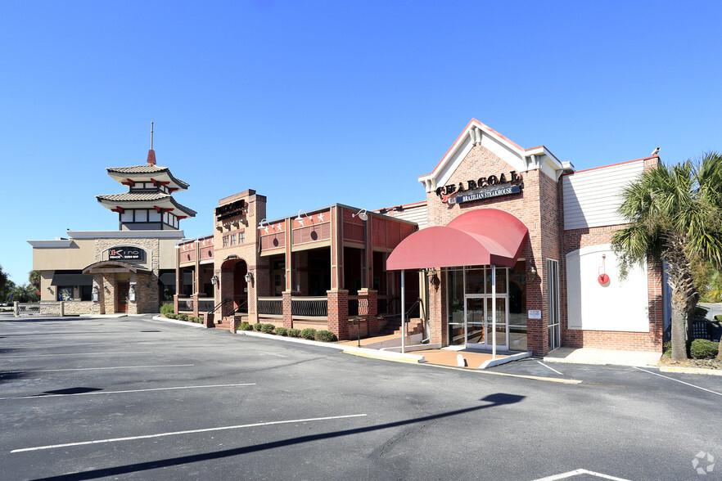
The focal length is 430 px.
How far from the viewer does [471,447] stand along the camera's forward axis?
643 centimetres

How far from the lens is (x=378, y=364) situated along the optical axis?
14102mm

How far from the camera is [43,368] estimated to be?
12695 mm

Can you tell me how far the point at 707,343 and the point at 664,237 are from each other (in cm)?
354

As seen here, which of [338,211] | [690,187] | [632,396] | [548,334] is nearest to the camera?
[632,396]

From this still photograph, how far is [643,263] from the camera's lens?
51.0ft

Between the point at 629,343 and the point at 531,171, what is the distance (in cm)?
740

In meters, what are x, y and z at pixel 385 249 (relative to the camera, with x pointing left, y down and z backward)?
(-1.35, 0.48, -24.16)

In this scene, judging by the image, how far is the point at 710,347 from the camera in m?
13.4

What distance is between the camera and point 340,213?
21.7 m

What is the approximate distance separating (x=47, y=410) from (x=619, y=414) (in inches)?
428

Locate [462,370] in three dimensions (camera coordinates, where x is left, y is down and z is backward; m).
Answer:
(-3.07, 3.94, -13.07)

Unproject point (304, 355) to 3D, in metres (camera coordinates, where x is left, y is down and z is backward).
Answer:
(2.13, 4.30, -16.12)

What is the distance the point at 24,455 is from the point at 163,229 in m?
48.8

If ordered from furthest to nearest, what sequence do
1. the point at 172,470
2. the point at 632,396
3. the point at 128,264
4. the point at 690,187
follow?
the point at 128,264
the point at 690,187
the point at 632,396
the point at 172,470

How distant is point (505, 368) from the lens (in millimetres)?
13305

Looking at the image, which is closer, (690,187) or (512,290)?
(690,187)

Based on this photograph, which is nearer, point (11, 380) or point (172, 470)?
point (172, 470)

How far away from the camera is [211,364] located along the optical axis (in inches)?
547

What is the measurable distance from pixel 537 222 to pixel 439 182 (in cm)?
468

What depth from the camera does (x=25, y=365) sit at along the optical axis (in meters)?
13.2

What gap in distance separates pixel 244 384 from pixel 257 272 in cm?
1626

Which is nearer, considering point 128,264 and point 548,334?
point 548,334
